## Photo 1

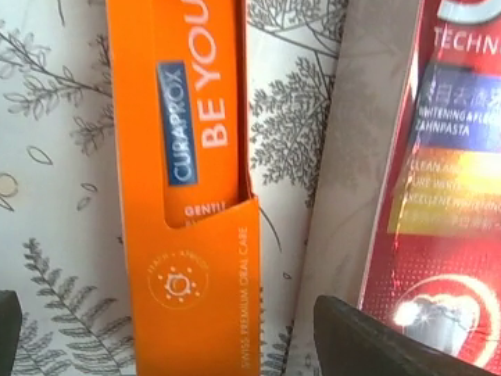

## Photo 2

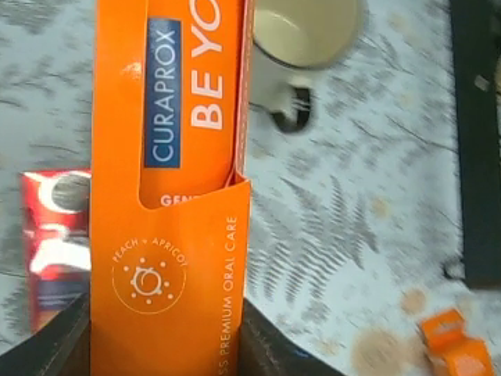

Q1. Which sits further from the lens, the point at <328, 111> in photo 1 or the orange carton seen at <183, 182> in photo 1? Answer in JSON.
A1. {"answer": "point at <328, 111> in photo 1"}

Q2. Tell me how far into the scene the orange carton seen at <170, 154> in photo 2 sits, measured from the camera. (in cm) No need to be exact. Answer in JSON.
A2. {"answer_cm": 12}

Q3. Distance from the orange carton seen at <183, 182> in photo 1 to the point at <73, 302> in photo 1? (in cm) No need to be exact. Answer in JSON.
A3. {"answer_cm": 6}

